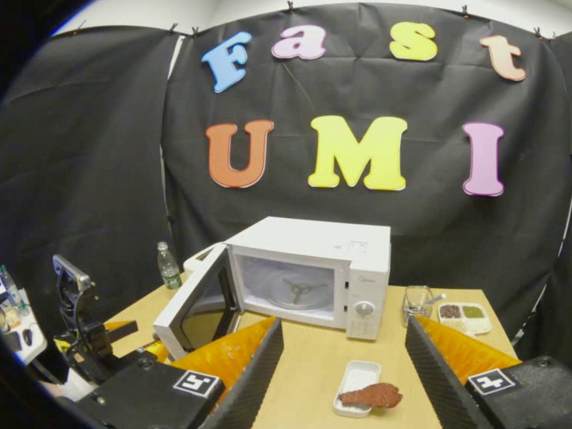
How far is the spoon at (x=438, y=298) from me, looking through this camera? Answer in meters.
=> 0.492 m
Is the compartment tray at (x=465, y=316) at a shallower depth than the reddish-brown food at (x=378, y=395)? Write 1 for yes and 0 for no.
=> 0
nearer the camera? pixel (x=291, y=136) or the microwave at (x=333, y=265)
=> The microwave at (x=333, y=265)
